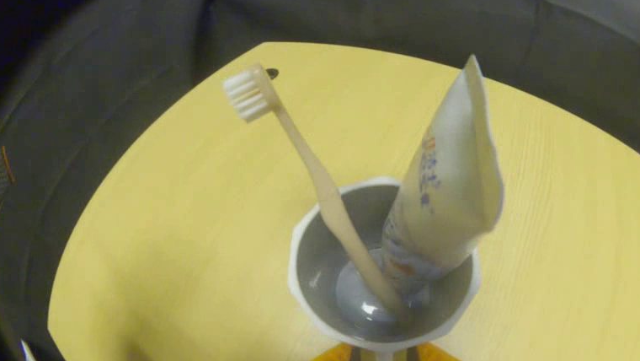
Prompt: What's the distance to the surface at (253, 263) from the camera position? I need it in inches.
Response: Its depth is about 8.6 in.

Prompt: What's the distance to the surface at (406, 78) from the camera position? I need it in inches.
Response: Its depth is about 13.1 in.

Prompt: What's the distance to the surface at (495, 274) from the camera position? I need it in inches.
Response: Its depth is about 6.5 in.

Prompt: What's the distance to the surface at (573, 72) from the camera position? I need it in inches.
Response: Its depth is about 10.2 in.

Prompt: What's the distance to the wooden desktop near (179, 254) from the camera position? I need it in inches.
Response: Its depth is about 9.6 in.

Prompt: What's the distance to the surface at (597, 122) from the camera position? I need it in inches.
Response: Its depth is about 10.9 in.

